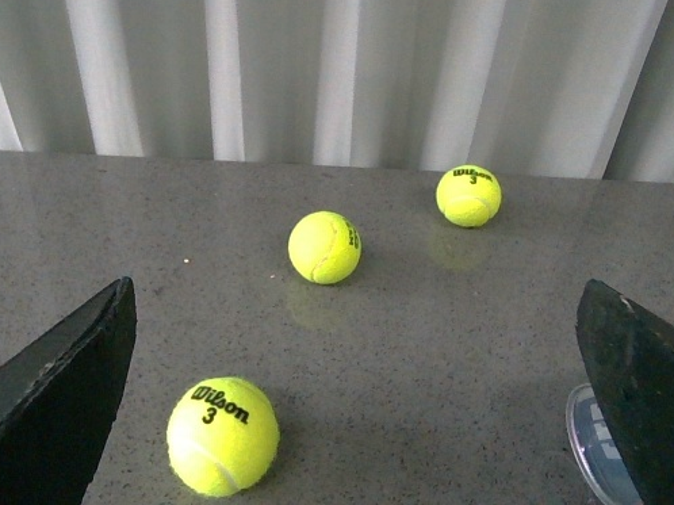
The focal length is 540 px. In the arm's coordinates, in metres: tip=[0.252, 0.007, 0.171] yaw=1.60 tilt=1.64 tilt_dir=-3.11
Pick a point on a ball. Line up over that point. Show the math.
Ball: at (223, 427)
Going straight down, the gripper lands: below the image
Offset right in the image ≈ -0.049 m
Offset up in the image ≈ 0.136 m
Image right, in the arm's axes = (cos(yaw), sin(yaw)) = (cos(1.60), sin(1.60)) = (-0.029, 1.000)
Image up, in the arm's axes = (-sin(yaw), cos(yaw)) = (-1.000, -0.029)
Move = offset right × image right + offset up × image up = -0.049 × (-0.029, 1.000) + 0.136 × (-1.000, -0.029) = (-0.135, -0.053) m
New position = tip + move = (0.252, 0.007) + (-0.135, -0.053) = (0.117, -0.046) m
Length of the move = √((-0.135)² + (-0.053)²) = 0.145 m
Lined up before the move (within 0.02 m)? 0.145 ≥ 0.02, so no
